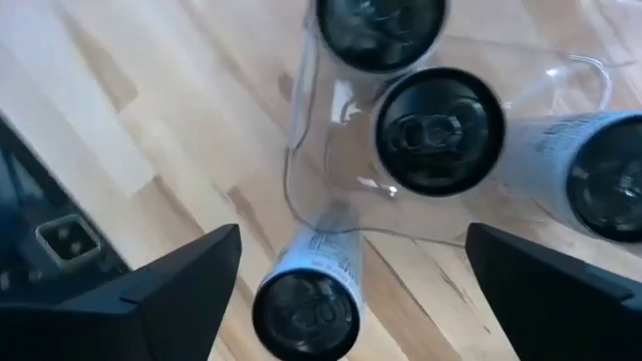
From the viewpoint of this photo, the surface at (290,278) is 16.1 centimetres away.
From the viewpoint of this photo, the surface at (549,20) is 26.6 centimetres away.
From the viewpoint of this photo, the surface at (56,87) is 32.0 centimetres away.
